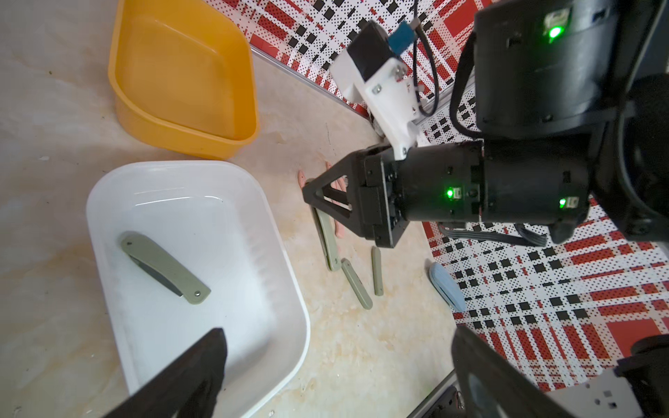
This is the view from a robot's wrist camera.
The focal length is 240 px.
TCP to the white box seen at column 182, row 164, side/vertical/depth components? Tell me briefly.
Roughly 6.7 inches left, 0.4 inches up and 7.3 inches forward.
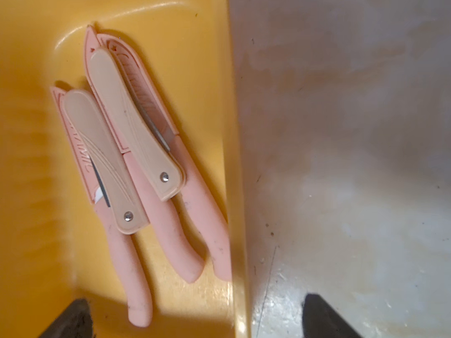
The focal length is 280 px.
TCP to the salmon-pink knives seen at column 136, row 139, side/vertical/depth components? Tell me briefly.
Roughly 1.5 inches left, 0.6 inches up and 4.5 inches forward.
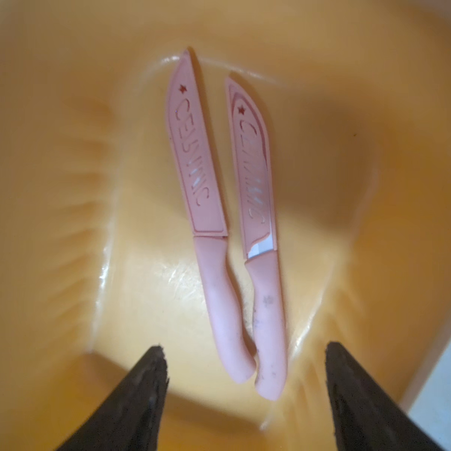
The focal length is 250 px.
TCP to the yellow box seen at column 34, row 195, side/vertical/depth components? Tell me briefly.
Roughly 3.7 inches left, 1.9 inches up and 1.7 inches forward.
